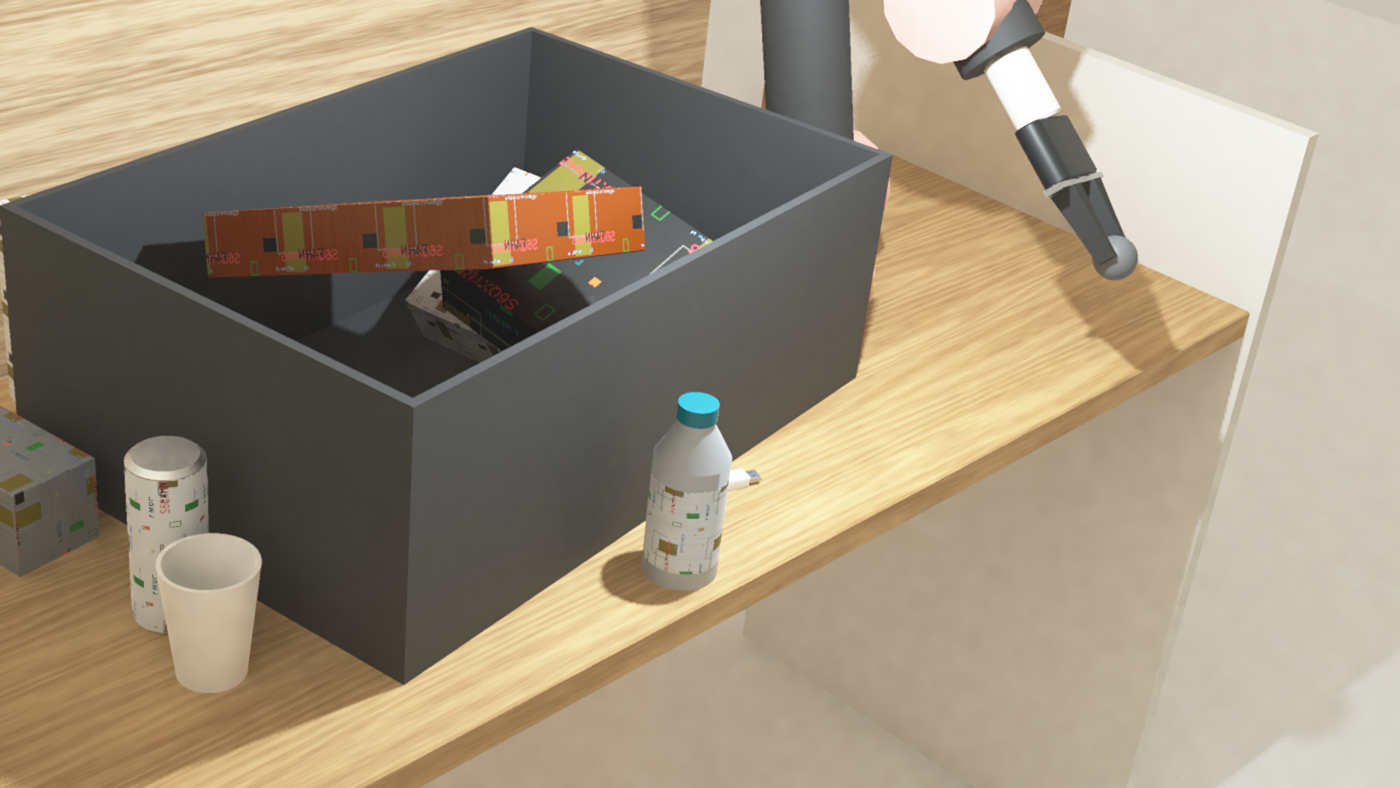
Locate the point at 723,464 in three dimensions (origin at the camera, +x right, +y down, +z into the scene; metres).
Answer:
(0.017, 0.051, 1.399)

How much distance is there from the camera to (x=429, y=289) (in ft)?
5.533

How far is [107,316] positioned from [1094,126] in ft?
3.579

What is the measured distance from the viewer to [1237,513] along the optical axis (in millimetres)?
3090

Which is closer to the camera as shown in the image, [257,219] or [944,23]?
[257,219]

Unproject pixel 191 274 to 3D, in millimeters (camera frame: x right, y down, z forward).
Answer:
(-412, -97, 1560)

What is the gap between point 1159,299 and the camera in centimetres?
196.4

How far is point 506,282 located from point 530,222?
19.6 centimetres

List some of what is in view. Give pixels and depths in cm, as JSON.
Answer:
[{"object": "bottle", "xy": [687, 498], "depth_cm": 139.8}, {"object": "ball", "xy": [1119, 262], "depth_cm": 168.3}]

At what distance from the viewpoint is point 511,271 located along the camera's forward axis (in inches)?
61.98

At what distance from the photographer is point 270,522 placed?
1332 millimetres

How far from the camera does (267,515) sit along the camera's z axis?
4.367 ft

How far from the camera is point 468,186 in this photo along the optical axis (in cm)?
182.4

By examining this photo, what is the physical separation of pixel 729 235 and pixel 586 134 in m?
0.399

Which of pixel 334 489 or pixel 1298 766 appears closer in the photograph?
pixel 334 489

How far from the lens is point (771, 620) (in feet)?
8.597

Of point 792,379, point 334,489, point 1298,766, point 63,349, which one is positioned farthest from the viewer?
point 1298,766
